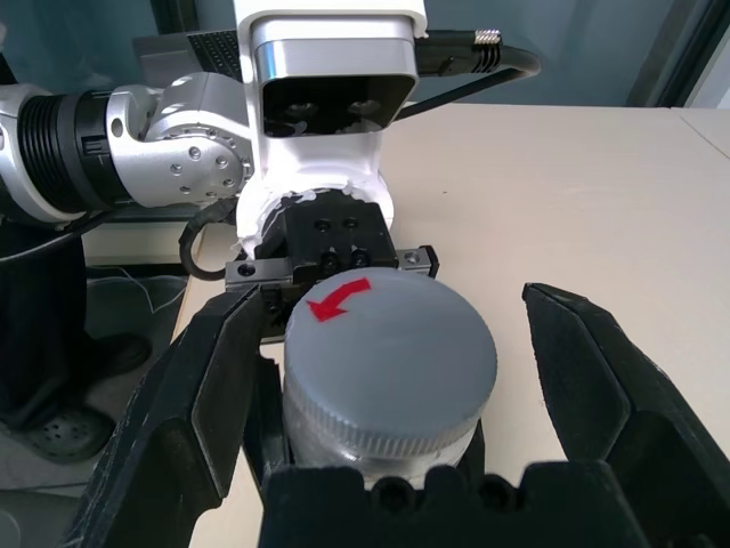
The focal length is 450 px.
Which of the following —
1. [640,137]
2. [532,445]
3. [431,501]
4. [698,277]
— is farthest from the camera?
[640,137]

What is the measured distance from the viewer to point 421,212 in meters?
0.450

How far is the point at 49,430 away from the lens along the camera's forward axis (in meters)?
0.859

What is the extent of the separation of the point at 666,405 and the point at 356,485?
5.4 cm

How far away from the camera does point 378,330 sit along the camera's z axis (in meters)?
0.113

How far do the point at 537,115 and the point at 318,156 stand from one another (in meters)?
0.562

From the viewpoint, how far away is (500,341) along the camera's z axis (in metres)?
0.333

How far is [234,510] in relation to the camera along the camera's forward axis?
24.8cm

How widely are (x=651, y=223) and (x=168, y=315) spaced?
102.8 centimetres

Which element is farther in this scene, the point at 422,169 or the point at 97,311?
the point at 97,311

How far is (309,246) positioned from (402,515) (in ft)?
0.336

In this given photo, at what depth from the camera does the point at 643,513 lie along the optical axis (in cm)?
7.6

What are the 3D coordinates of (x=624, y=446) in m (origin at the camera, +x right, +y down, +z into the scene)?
(0.046, 0.030, 0.077)

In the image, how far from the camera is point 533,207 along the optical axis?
46.3 cm

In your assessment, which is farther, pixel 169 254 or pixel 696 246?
pixel 169 254

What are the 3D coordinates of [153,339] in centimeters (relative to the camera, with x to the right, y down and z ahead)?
(-48.9, 15.8, 106.6)

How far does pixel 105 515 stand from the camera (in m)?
0.060

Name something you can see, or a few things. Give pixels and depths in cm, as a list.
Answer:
- grey cap (390, 344): 11.0 cm
